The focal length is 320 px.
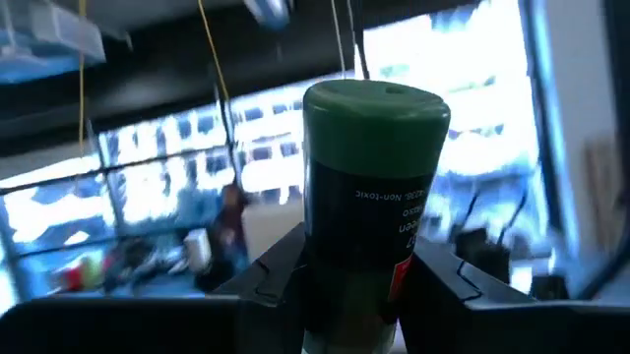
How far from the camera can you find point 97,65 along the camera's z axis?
11.411ft

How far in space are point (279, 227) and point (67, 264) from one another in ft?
7.738

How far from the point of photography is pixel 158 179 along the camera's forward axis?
361.2cm

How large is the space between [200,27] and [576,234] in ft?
13.755

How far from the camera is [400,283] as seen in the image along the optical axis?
0.255 ft

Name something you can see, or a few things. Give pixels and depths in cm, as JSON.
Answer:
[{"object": "green-capped bottle", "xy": [372, 197], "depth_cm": 6.6}]

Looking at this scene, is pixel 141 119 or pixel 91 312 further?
pixel 141 119

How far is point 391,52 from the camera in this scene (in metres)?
3.122

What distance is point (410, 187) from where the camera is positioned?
0.066 m

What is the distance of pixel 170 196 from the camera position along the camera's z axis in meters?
3.613

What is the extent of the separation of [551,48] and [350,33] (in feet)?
5.804

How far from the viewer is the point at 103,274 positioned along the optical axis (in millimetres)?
2118

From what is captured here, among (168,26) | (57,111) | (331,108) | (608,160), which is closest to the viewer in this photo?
(331,108)

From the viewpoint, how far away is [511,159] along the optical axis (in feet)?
10.195

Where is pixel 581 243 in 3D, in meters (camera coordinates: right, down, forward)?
(2.443, 0.585, 2.923)

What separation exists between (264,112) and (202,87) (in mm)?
712

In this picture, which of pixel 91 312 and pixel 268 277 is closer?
pixel 91 312

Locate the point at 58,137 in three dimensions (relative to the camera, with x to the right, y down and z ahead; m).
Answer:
(-3.008, -0.502, 3.653)
